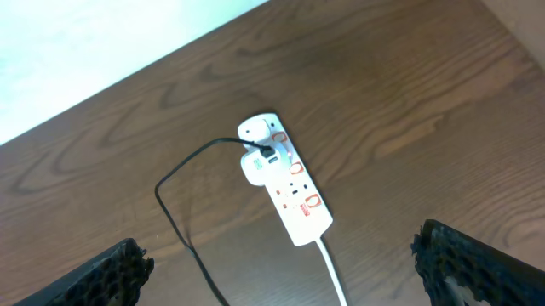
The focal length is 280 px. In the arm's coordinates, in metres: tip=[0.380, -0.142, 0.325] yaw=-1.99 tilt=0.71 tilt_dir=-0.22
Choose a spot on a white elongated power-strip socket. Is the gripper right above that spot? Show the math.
White elongated power-strip socket: pixel (277, 171)
Where the gripper would land: (306, 234)
Gap right in the image ≈ -0.038 m
Gap up in the image ≈ 0.085 m
Image right, in the arm's axes = (cos(yaw), sin(yaw)) = (cos(-1.99), sin(-1.99)) = (-0.407, -0.913)
Image up, in the arm's axes = (-sin(yaw), cos(yaw)) = (0.913, -0.407)
Move = gap right · image right + gap up · image up = -0.038 · (-0.407, -0.913) + 0.085 · (0.913, -0.407) = (0.093, 0.000) m
Target = tip + move = (0.380, -0.142) + (0.093, 0.000) = (0.473, -0.142) m
Length of the move = √(0.093² + 0.000²) = 0.093 m
Lined up (within 0.02 m)? 0.093 ≥ 0.02, so no
